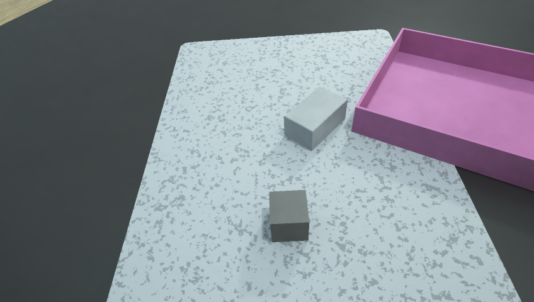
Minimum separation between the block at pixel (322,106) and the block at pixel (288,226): 3.4 in
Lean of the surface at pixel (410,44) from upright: 0 deg
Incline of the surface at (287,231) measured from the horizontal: 90 deg
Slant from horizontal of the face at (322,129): 90 deg
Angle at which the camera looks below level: 48 deg
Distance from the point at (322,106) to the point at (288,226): 6.9 in
